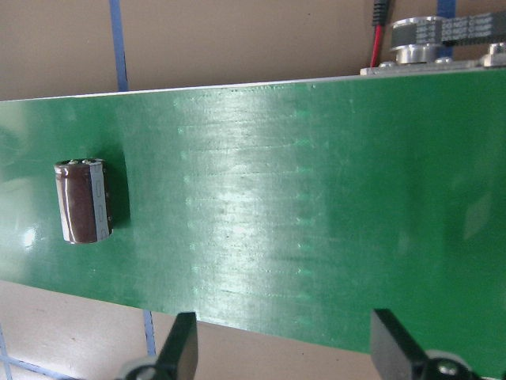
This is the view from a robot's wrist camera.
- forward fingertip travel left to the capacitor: 0.082 meters
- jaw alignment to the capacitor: left 0.124 meters / up 0.057 meters
